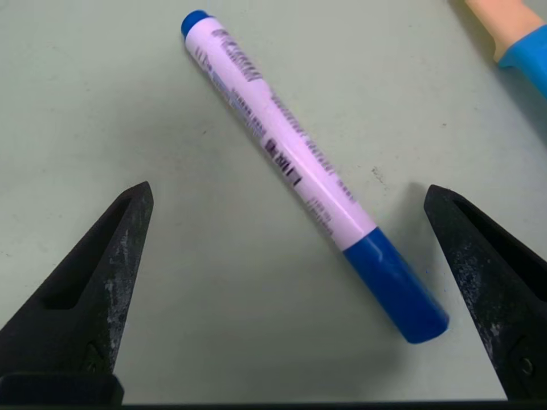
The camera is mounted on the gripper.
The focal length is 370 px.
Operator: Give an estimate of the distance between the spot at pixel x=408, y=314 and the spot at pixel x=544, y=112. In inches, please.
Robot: roughly 3.4 inches
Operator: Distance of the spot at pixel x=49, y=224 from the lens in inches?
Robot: roughly 6.1 inches
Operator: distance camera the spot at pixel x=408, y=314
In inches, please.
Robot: roughly 4.8 inches
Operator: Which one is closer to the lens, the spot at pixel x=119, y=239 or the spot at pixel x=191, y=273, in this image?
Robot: the spot at pixel x=119, y=239
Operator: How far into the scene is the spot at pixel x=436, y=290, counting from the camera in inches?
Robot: roughly 5.2 inches
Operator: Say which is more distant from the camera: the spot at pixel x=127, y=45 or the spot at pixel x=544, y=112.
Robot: the spot at pixel x=127, y=45
